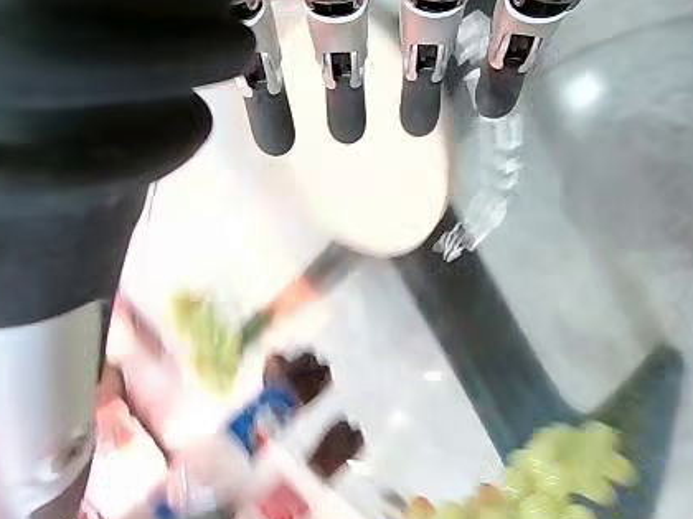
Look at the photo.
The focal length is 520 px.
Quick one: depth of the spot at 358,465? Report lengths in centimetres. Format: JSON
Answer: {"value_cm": 71.6}
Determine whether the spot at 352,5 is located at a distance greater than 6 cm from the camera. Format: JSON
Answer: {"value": true}
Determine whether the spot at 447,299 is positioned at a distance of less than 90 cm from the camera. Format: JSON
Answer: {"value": true}
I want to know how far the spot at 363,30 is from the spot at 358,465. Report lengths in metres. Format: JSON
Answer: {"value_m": 0.664}
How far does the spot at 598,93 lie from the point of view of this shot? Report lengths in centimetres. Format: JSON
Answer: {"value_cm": 66.7}
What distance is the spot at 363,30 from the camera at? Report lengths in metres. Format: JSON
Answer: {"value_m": 0.149}
